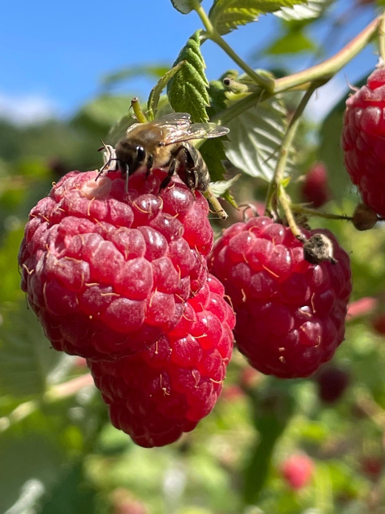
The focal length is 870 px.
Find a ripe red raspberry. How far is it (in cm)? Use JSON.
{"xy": [114, 261], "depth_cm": 9.0}
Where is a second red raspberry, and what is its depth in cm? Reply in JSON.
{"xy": [282, 296], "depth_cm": 10.6}
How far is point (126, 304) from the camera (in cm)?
8.9
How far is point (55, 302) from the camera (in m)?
0.09
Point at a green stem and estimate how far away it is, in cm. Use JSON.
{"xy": [302, 76], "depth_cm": 11.2}
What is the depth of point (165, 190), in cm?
9.3
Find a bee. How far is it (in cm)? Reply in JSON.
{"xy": [166, 149], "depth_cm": 9.4}
